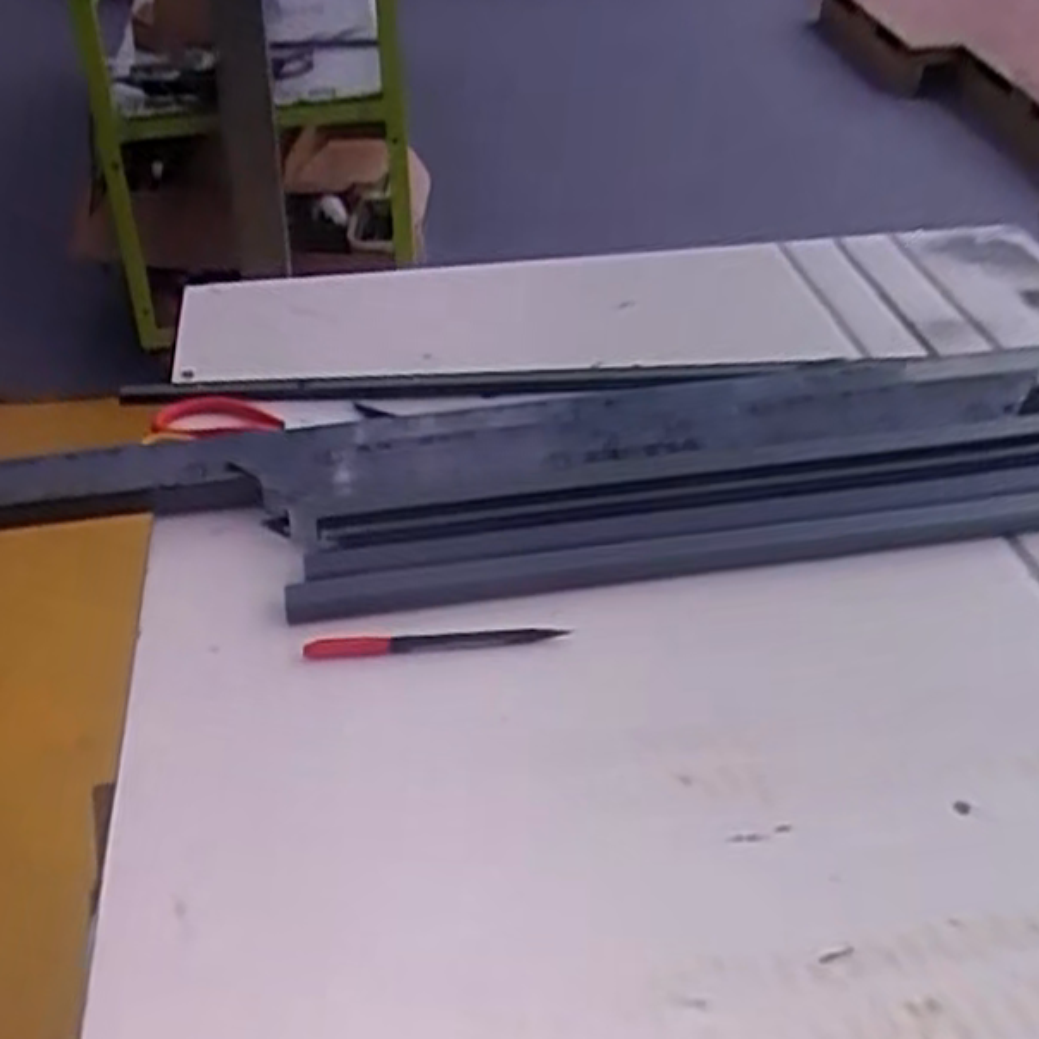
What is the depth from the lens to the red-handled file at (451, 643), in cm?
73.4
